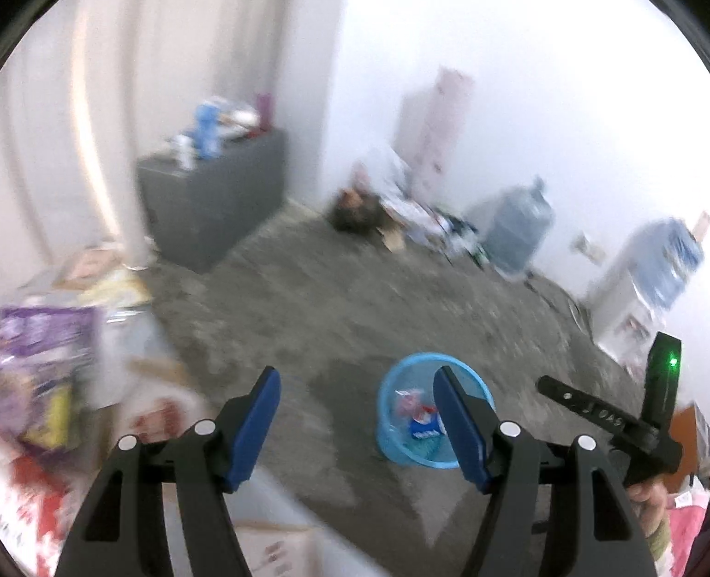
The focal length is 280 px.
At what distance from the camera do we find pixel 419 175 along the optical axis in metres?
1.26

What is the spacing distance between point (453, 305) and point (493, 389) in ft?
1.13

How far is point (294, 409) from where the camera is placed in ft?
2.11

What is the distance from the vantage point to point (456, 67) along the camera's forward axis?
0.94 meters

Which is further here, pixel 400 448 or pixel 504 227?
pixel 504 227

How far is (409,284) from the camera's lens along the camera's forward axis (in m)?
1.02

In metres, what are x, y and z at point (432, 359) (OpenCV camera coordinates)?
(0.167, 0.154, 0.582)

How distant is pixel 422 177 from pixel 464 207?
270 mm

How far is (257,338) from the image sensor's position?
2.533 feet

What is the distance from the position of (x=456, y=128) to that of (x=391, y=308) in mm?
862

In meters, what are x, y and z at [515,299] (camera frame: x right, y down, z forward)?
(0.683, 0.039, 1.067)

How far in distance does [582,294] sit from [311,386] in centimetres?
140.4

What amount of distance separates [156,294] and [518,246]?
1432mm

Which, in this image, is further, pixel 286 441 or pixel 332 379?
pixel 332 379

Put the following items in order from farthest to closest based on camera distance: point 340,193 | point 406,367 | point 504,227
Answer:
point 340,193 > point 504,227 > point 406,367

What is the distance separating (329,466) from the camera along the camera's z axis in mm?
556

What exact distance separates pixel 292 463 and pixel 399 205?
1073mm

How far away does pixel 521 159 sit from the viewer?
1.02 metres

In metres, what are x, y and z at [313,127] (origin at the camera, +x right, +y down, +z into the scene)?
(-0.171, -0.668, 1.029)

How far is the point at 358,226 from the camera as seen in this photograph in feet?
3.81

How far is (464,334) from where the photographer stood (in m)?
0.89

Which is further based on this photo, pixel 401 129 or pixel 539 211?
pixel 401 129

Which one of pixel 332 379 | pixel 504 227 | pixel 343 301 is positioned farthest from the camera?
pixel 504 227
